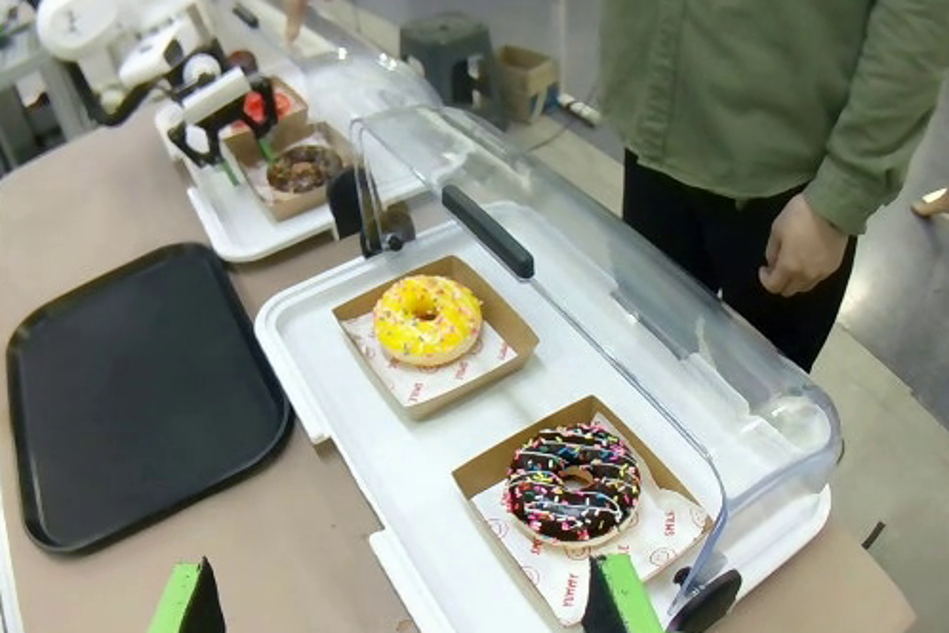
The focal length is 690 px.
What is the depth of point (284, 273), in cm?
70.9
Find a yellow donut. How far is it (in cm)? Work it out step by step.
Location: (427, 317)
Endpoints: (376, 320), (481, 320)
Apparent size = 481 - 376 = 105 px
Actual size ≈ 9.0 cm
Depth = focal length × actual size / apparent size = 690 × 9.0 / 105 = 59.1 cm
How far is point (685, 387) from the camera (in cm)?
36.5
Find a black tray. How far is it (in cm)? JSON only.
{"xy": [147, 399], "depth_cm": 60.5}
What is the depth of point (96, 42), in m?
0.613
